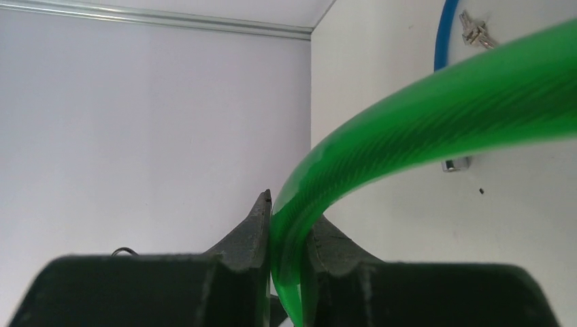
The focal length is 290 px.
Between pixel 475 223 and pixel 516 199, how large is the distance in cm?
5.1

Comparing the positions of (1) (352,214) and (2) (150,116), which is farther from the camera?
(2) (150,116)

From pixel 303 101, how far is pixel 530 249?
71.3cm

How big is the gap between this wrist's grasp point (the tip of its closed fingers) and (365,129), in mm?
84

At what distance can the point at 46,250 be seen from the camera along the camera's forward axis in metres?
0.745

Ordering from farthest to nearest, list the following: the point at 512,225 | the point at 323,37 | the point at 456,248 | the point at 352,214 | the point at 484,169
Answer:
1. the point at 323,37
2. the point at 352,214
3. the point at 456,248
4. the point at 484,169
5. the point at 512,225

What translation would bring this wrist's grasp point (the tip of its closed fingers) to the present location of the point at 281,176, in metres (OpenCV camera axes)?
(-0.027, 0.022, 0.731)

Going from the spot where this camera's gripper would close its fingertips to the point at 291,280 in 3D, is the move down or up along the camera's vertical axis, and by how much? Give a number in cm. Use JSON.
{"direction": "down", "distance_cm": 2.5}

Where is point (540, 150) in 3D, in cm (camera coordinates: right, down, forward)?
(20.5, -1.1, 23.8)

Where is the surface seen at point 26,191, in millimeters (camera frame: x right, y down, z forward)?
(-666, 69, 730)

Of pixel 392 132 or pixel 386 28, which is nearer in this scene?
pixel 392 132

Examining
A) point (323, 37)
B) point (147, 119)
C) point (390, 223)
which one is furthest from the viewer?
point (147, 119)

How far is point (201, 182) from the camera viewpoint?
82.9 centimetres

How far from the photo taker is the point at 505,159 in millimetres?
266

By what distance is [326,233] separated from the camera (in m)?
0.092

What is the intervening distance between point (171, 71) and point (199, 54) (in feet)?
0.299

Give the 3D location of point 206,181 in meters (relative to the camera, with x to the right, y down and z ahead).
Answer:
(-0.240, 0.051, 0.832)

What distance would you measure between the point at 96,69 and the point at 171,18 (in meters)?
0.235

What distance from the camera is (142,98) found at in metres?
0.785

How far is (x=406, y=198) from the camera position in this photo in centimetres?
41.0

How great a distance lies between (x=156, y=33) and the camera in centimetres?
78.6

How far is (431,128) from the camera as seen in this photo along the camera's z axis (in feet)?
0.200

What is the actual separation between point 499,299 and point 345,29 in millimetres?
656

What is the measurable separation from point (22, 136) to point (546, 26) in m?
1.004

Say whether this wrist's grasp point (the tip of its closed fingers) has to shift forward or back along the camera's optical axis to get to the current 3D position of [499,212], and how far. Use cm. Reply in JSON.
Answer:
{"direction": "forward", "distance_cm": 12.3}

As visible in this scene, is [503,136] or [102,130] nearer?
[503,136]

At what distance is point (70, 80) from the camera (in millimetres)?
743
